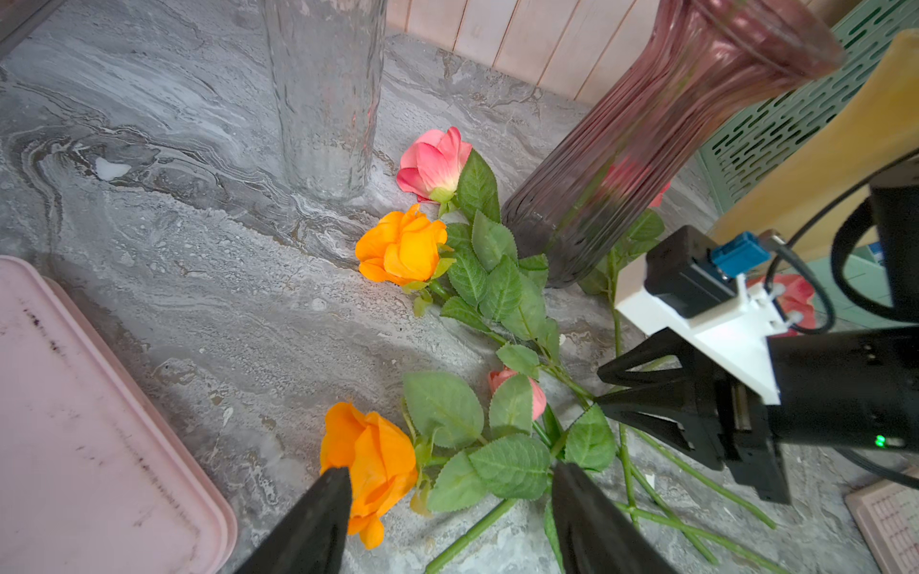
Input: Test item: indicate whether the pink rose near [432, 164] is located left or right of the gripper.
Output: In the photo, the pink rose near [432, 164] is found to the left of the gripper.
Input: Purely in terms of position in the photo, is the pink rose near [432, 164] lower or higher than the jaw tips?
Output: The pink rose near [432, 164] is higher in the photo.
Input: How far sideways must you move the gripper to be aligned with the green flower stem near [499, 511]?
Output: With respect to the gripper tips, the lateral displacement of the green flower stem near [499, 511] is 3.2 cm right.
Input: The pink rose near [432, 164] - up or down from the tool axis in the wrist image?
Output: In image space, the end effector points at the pink rose near [432, 164] after moving up.
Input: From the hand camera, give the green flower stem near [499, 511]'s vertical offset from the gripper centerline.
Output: In the end effector frame, the vertical misalignment between the approach axis and the green flower stem near [499, 511] is 12.9 cm down.
